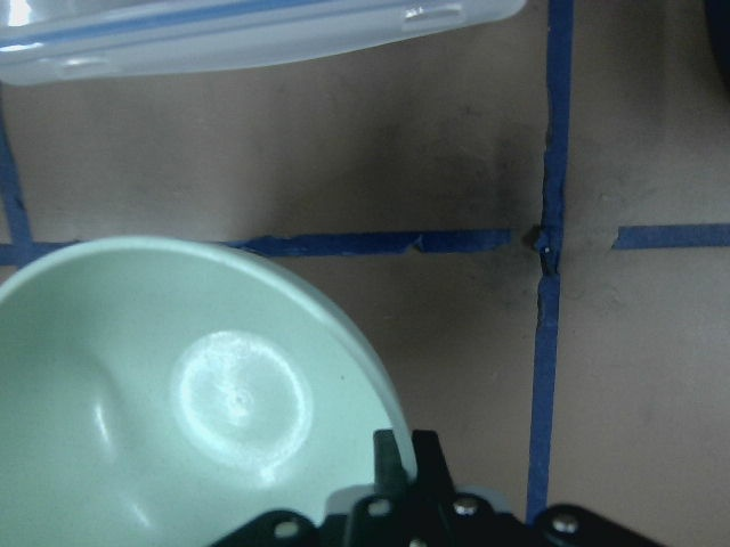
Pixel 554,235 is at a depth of 25.1 cm.
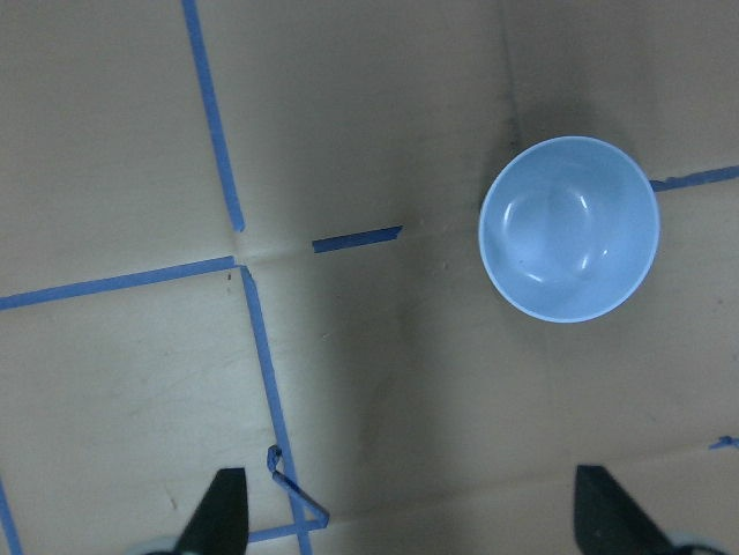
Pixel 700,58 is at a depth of 42.9 cm.
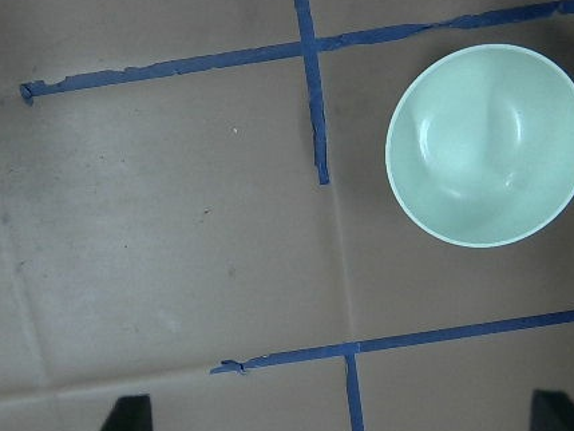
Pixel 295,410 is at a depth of 51.6 cm.
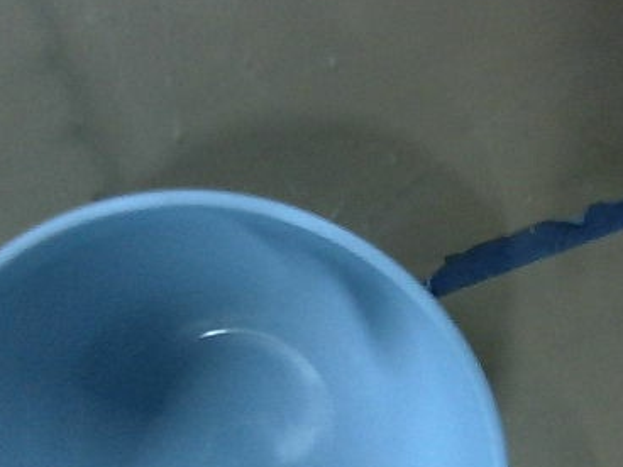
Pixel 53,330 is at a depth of 19.2 cm.
